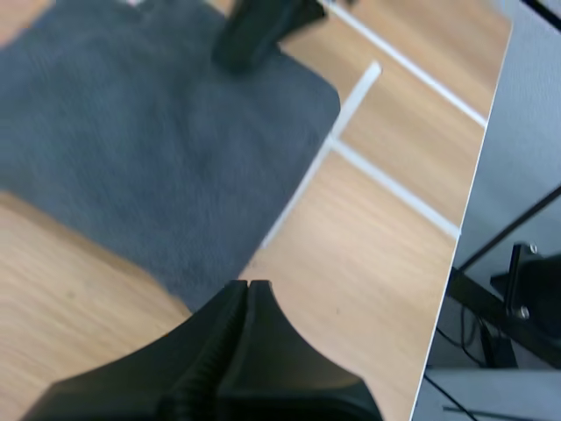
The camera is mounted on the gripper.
Input: Tell me the distance from the viewpoint to the spot at x=41, y=256. A rough figure will do.
Output: about 181 mm
Input: how far away is the towel located at x=148, y=148 from the camera in this shot
A rough figure will do.
Output: about 208 mm
Input: I'd like the distance from the camera to the spot at x=369, y=217. A rough figure will do.
Output: about 273 mm
Input: If I'm looking through this camera, how far away is the spot at x=395, y=233? A rough figure will do.
Output: about 276 mm
Input: Quick one: depth of the spot at x=202, y=80? A rough figure will do.
Output: about 245 mm
Input: Range to the spot at x=300, y=268? A rough figure will do.
Output: about 233 mm
Input: Could you estimate how far the spot at x=156, y=327 is from the camera? A rough figure will do.
Output: about 188 mm
Input: Quick one: depth of the spot at x=78, y=297? A rough figure will do.
Output: about 180 mm
